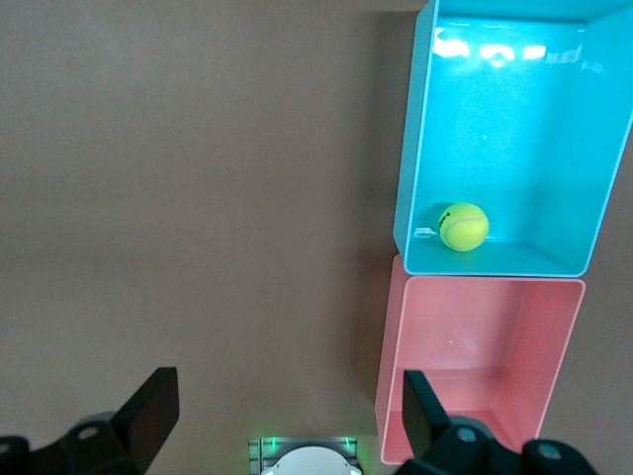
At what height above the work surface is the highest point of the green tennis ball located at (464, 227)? ~5.5cm
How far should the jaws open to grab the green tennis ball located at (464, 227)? ~6.5cm
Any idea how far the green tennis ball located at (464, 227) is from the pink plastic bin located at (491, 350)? ~26.5cm
